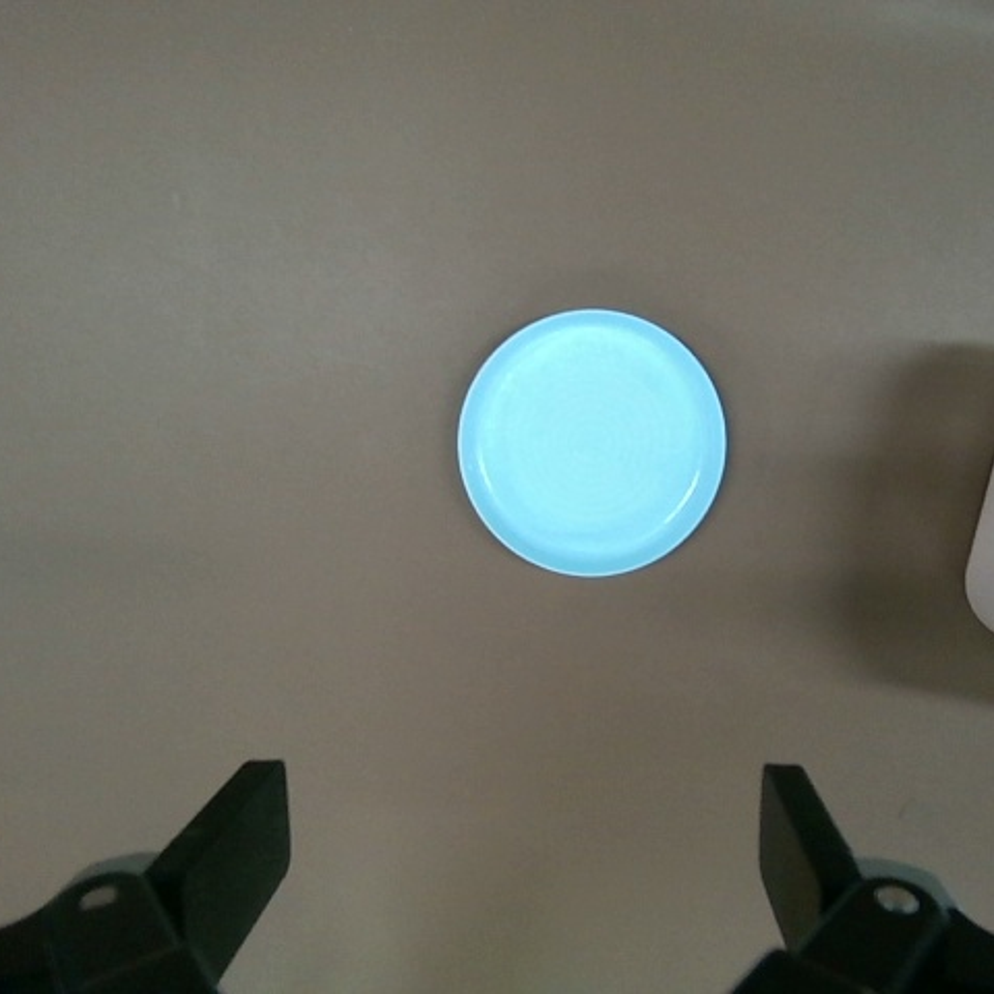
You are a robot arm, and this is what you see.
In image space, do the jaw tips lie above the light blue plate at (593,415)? no
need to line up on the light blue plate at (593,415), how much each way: right 23 millimetres / up 90 millimetres
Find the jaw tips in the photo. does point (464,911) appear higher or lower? lower
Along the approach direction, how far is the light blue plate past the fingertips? around 415 millimetres
